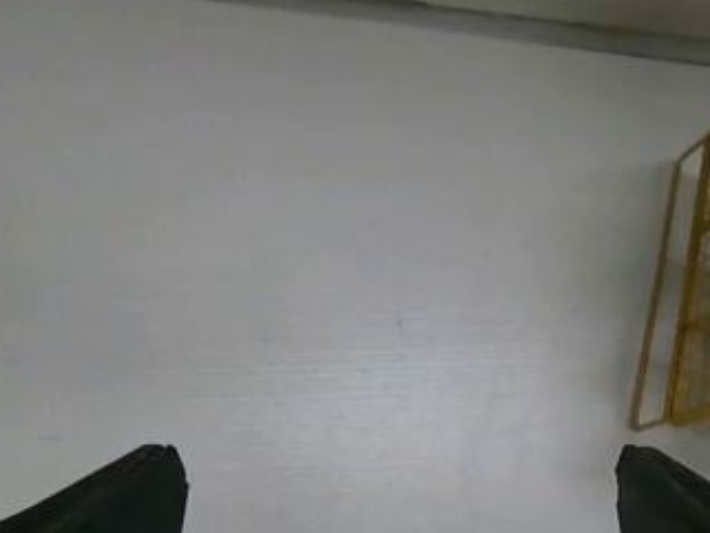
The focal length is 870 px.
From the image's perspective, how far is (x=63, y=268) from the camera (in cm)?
48.1

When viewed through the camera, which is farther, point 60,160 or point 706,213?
point 706,213

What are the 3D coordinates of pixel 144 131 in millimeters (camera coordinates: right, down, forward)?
(-120, -76, 522)

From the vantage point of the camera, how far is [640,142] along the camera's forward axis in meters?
0.621

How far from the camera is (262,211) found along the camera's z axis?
1.719 ft

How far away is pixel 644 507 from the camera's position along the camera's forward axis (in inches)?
4.92

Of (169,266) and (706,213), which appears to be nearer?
(169,266)

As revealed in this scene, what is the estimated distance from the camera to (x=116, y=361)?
470 mm

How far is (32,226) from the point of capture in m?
0.485

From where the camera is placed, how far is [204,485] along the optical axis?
45.9cm

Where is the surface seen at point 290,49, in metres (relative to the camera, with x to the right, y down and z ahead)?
(-0.039, -0.135, 0.569)

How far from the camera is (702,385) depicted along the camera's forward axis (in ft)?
1.814

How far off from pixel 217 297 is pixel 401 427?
0.421 ft

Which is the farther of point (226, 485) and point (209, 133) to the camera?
point (209, 133)

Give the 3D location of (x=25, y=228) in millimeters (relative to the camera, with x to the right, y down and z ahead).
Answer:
(-175, -19, 484)

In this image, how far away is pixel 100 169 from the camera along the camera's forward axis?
0.507 metres

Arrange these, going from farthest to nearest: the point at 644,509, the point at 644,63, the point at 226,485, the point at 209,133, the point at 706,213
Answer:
1. the point at 644,63
2. the point at 706,213
3. the point at 209,133
4. the point at 226,485
5. the point at 644,509

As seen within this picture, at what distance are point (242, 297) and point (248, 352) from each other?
3.3 cm

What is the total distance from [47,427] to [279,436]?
4.69 inches

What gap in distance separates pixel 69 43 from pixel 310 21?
0.486 feet

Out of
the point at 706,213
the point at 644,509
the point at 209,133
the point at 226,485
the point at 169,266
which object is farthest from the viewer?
the point at 706,213

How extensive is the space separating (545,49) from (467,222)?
0.513 feet

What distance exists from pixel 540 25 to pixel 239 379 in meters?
0.343
